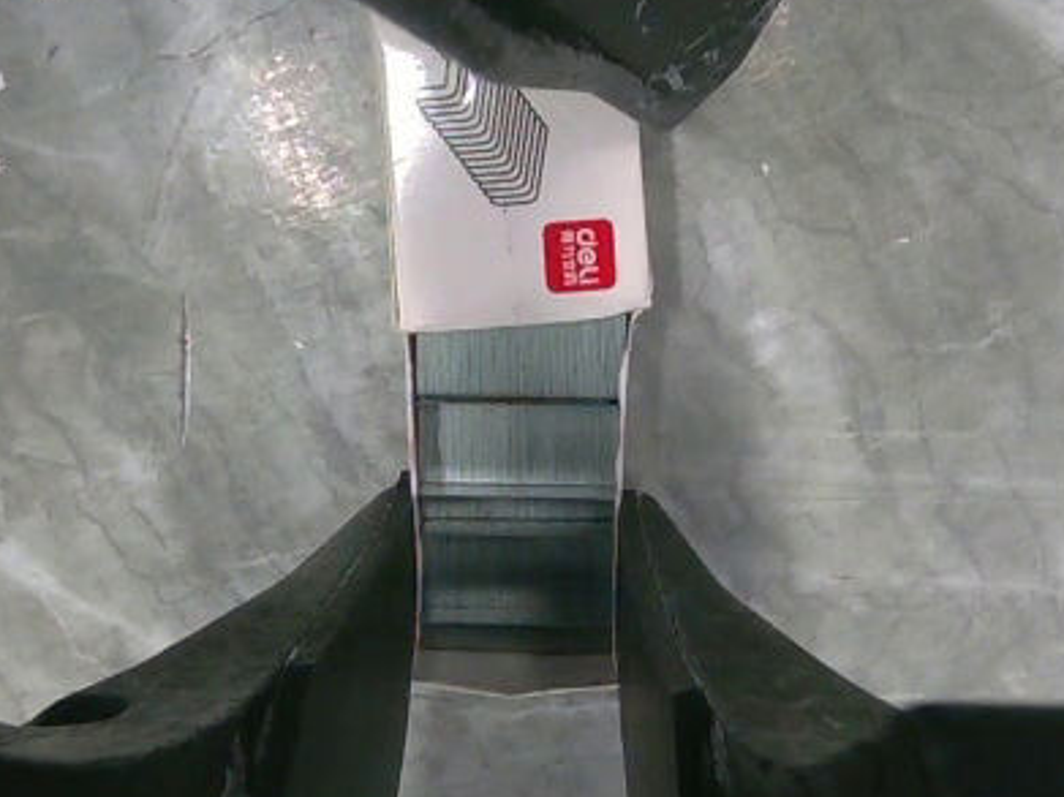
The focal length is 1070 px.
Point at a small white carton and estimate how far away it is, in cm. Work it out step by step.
Pixel: (521, 218)
Opposite edges: (392, 180), (642, 163)
Apparent span = √((642 - 392)² + (180 - 163)²) = 251 px
True span ≈ 3.0 cm
Depth = focal length × true span / apparent span = 1070 × 3.0 / 251 = 12.8 cm
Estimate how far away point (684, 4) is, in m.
0.091
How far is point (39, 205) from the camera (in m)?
0.148
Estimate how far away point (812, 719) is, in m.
0.074
